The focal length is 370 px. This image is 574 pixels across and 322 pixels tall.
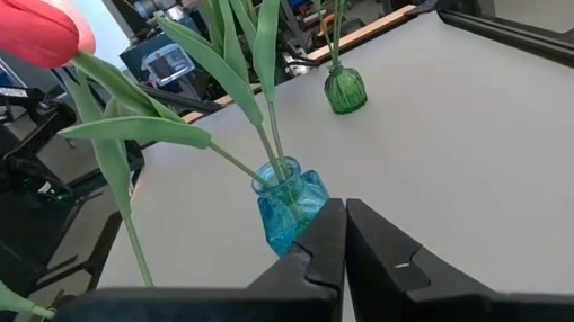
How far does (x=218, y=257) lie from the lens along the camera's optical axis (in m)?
0.467

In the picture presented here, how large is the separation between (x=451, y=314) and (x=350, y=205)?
57 millimetres

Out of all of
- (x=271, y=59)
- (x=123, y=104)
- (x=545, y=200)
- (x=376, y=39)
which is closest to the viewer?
(x=123, y=104)

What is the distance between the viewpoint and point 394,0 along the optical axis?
90.81 inches

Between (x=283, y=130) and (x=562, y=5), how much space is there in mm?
2640

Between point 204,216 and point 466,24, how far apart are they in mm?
567

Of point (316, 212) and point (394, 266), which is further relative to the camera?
point (316, 212)

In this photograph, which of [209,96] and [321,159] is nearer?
[321,159]

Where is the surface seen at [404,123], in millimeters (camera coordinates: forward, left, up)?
(509, -168, 54)

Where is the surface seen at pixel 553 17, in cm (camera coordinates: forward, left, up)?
(218.6, -171.8, 92.7)

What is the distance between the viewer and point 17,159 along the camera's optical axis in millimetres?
778

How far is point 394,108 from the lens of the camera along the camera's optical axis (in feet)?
1.806

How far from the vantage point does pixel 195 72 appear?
2785mm

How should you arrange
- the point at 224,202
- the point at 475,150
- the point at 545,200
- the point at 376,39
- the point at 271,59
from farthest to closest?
1. the point at 376,39
2. the point at 224,202
3. the point at 475,150
4. the point at 545,200
5. the point at 271,59

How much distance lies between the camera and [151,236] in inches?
22.46

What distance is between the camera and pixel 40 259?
252.5cm

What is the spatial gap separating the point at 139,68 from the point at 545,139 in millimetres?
2750

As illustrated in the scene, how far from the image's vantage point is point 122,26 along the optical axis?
4610 millimetres

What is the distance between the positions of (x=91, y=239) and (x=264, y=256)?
2495 millimetres

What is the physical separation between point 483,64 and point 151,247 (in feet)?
1.868

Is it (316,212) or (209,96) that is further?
(209,96)

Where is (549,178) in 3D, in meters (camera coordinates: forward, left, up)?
(0.335, -0.255, -0.017)

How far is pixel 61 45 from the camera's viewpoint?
7.51 inches
